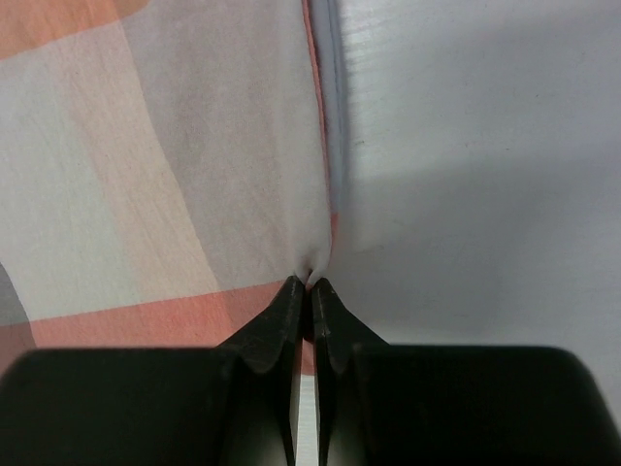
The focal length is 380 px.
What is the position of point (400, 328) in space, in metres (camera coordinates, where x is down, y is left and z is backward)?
(0.037, -0.036, -0.147)

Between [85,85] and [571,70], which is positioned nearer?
[571,70]

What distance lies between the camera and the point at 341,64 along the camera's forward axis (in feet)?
0.39

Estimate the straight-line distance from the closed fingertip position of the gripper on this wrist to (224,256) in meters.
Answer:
0.03

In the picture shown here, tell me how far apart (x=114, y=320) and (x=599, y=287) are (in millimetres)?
194

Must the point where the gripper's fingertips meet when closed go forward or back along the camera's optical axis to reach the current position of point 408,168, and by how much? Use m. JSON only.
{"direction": "back", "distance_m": 0.023}

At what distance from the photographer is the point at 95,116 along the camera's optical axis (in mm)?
141

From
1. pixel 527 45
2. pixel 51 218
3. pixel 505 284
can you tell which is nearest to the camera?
pixel 527 45

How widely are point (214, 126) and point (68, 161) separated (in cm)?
6.5

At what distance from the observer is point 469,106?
0.381 ft

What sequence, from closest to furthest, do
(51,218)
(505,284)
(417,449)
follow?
(417,449) < (505,284) < (51,218)

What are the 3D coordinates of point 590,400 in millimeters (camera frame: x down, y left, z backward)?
(13, -23, -30)

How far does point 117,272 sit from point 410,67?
140mm

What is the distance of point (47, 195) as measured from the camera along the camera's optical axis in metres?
0.16

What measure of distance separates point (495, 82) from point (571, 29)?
22 millimetres

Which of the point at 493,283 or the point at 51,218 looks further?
the point at 51,218

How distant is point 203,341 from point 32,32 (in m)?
0.13

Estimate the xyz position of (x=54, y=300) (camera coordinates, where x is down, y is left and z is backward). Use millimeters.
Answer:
(32, 117, -176)

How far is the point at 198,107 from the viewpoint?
133 mm

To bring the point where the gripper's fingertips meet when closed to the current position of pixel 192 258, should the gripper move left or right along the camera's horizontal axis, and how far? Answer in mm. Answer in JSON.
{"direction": "left", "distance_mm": 46}

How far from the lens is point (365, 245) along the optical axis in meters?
0.14

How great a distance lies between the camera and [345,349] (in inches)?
3.05

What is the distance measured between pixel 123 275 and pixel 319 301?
0.10 m

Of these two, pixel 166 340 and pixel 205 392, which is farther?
pixel 166 340

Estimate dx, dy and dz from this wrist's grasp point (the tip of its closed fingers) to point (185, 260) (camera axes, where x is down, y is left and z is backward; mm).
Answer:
(-9, 49, -6)

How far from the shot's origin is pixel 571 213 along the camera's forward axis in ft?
0.40

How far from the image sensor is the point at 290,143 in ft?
0.43
